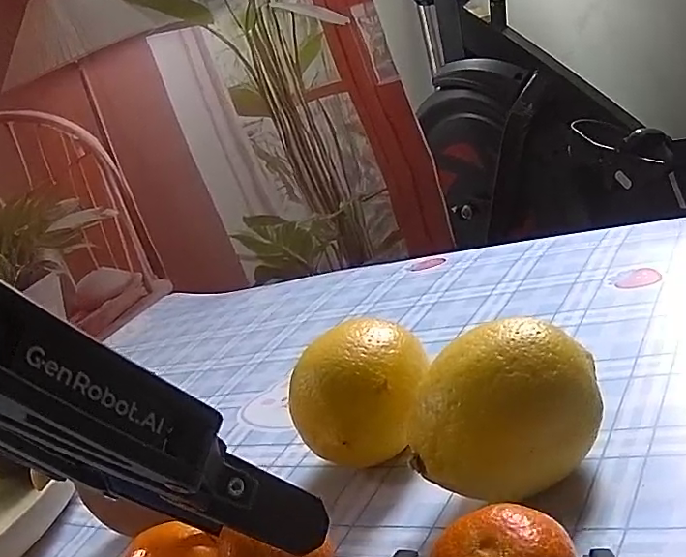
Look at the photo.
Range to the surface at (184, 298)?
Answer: roughly 71.2 centimetres
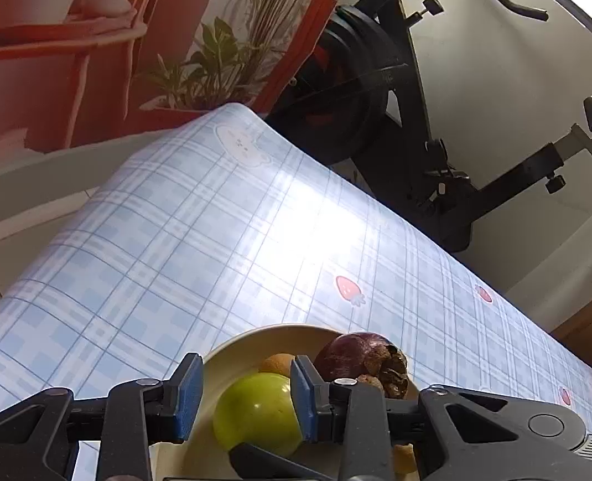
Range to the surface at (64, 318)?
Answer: roughly 19.7 centimetres
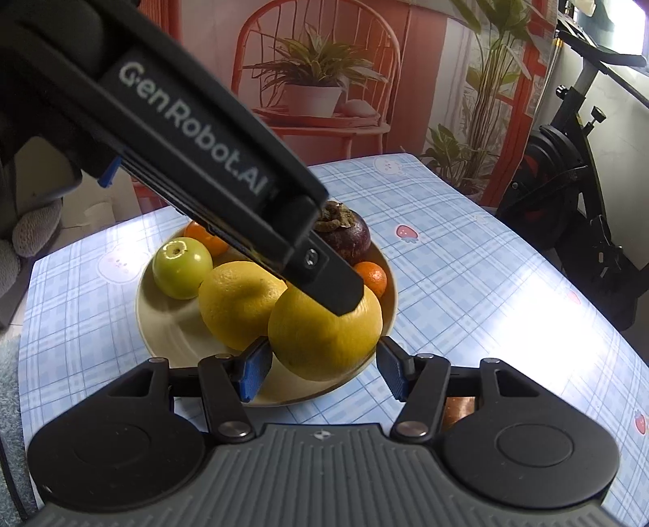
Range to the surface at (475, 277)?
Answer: roughly 25.7 centimetres
